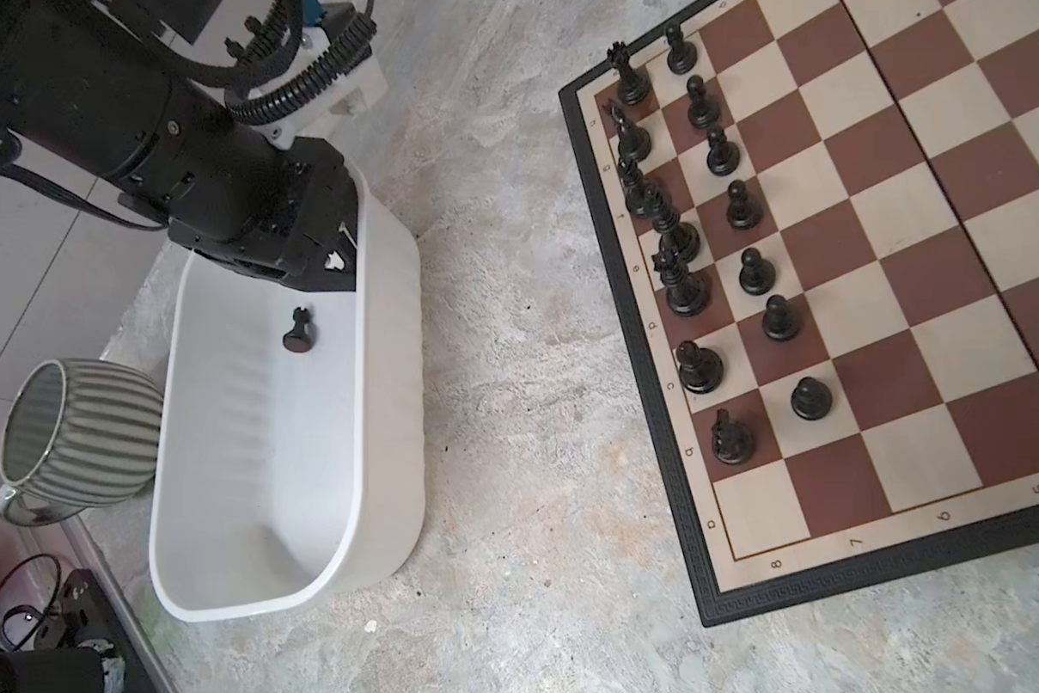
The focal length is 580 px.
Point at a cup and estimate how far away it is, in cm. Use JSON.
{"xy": [82, 428], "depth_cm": 40.0}
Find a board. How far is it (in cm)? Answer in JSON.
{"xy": [1030, 258], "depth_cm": 22.0}
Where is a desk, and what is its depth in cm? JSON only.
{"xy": [538, 660], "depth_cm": 28.8}
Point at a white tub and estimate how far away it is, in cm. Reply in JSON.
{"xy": [261, 481], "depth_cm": 39.7}
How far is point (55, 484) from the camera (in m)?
0.401
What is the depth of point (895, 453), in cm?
22.5
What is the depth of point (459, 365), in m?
0.352
